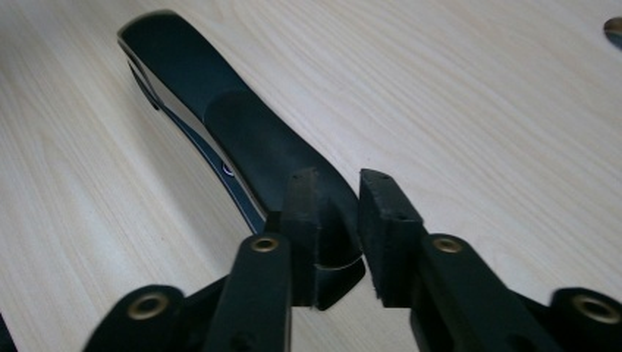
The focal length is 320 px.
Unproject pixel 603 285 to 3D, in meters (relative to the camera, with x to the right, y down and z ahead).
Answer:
(0.188, 0.069, 0.202)

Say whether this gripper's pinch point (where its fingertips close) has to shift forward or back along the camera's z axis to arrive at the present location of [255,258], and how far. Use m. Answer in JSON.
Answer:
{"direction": "back", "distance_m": 0.045}

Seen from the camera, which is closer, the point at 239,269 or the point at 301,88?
the point at 239,269

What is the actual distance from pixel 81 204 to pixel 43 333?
0.08 metres

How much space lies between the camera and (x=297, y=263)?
0.08 meters

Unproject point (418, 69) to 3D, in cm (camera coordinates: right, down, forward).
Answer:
(9.2, -9.1, 26.8)

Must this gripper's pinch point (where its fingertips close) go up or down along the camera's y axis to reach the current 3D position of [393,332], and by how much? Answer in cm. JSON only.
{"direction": "down", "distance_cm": 8.4}

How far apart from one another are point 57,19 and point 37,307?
246 millimetres

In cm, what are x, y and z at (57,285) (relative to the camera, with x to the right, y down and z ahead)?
(-15.6, 6.7, 19.6)

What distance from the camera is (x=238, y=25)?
284 millimetres

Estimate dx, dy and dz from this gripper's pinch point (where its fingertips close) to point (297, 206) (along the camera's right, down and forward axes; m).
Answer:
(-0.012, -0.001, -0.030)

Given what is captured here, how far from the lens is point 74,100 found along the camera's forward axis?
9.83 inches

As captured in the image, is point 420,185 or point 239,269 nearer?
point 239,269

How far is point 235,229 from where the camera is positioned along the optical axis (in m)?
0.21

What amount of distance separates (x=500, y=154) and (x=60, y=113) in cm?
33.8

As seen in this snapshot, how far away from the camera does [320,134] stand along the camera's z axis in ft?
0.79

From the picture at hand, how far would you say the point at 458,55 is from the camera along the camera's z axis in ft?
0.90

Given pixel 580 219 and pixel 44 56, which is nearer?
pixel 580 219

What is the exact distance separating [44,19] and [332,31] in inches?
10.13

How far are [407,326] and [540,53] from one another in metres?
0.26

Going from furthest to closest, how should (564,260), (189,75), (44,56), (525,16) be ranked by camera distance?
(525,16) → (44,56) → (564,260) → (189,75)

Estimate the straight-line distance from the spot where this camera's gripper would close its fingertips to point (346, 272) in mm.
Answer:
94

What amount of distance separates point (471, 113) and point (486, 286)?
8.90 inches

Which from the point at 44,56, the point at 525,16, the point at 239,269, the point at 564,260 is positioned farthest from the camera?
the point at 525,16

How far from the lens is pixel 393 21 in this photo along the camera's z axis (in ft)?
0.95

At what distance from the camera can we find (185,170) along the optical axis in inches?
8.96

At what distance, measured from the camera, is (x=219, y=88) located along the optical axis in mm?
153
